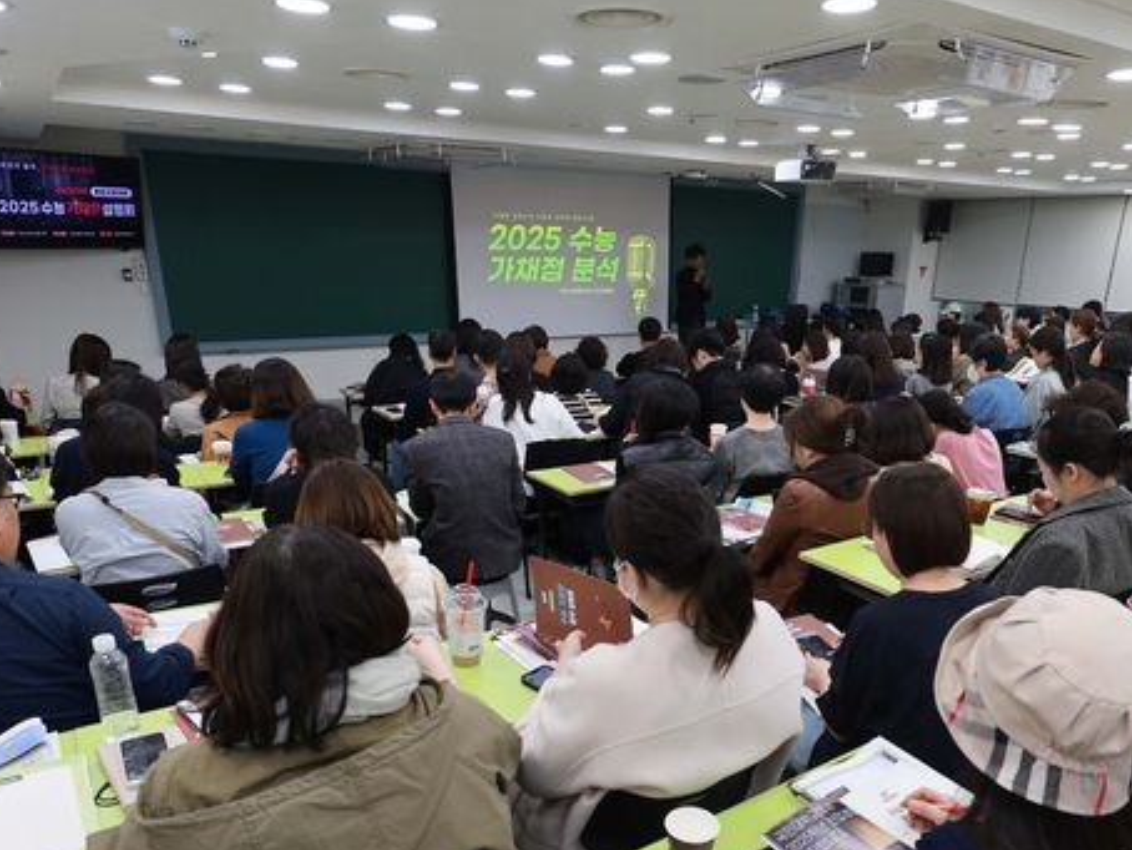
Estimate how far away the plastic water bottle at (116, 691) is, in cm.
188.4
